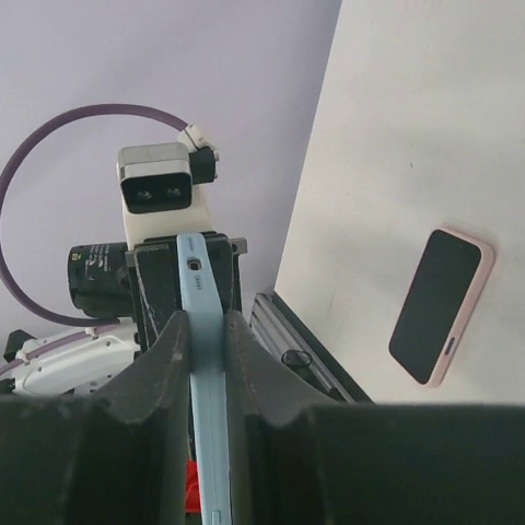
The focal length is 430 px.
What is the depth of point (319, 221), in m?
0.677
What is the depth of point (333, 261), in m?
0.626
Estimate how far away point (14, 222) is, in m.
0.766
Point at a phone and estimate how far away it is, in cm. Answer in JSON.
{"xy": [456, 263], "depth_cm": 38.8}
